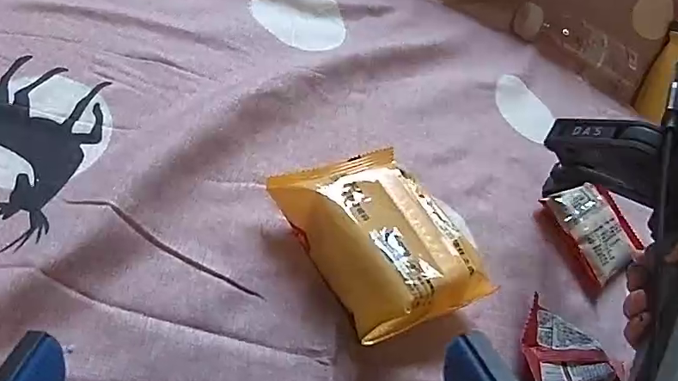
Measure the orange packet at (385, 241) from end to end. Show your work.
True size: about 7.9 cm
Opposite edges: (338, 164), (432, 317)
Size in the image = sqrt((432 - 338)^2 + (317 - 164)^2) = 180 px
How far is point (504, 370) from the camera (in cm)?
9.5
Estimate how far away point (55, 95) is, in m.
0.23
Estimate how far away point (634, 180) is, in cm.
22.0
